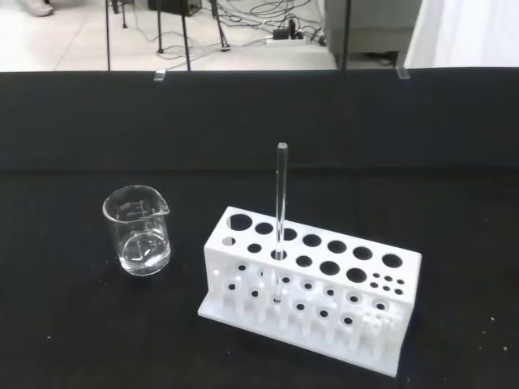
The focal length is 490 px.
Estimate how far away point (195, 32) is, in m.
2.98
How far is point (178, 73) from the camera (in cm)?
102.8
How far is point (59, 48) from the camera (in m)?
2.77
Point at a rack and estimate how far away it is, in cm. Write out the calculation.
Location: (312, 290)
Edges: (204, 250), (411, 316)
Size in the image = √((411 - 204)² + (316 - 250)²) = 217 px
Physical size ≈ 22.9 cm
Distance = focal length · physical size / size in the image = 490 · 22.9 / 217 = 51.7 cm
